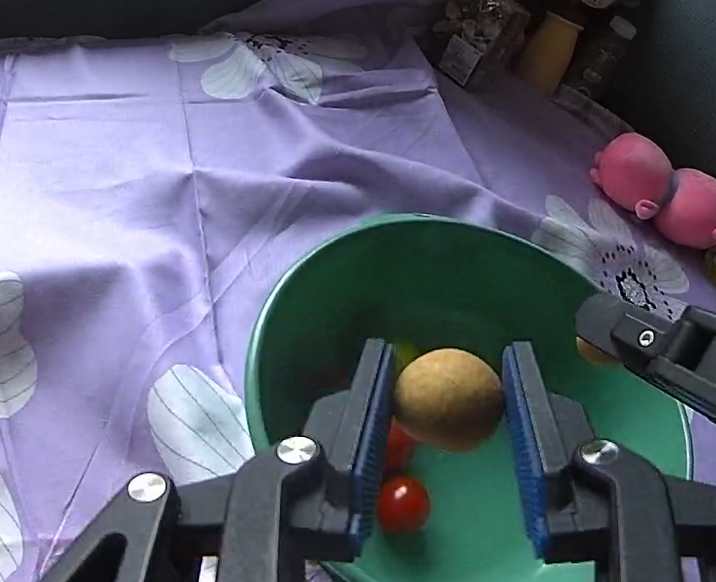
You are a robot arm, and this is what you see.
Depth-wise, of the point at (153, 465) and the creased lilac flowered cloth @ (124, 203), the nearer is the point at (153, 465).
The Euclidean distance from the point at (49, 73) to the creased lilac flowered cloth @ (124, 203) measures 0.20 m.
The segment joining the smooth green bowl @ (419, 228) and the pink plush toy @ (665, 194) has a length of 0.37 m.
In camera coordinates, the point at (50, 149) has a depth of 0.32 m.
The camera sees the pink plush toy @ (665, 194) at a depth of 0.46 m.
